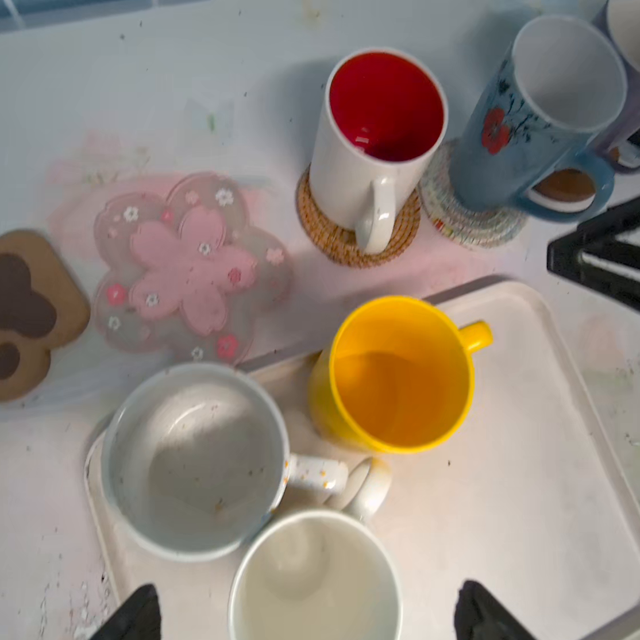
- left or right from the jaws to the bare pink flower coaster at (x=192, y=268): left
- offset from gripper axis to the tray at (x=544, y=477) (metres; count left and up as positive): -0.189, -0.127
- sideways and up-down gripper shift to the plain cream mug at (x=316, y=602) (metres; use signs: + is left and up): -0.005, -0.153
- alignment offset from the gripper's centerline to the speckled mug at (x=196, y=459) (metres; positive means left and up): 0.080, -0.090
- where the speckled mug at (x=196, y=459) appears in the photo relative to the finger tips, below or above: above
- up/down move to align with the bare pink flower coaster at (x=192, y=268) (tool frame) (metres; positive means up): 0.015
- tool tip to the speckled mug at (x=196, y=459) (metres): 0.195
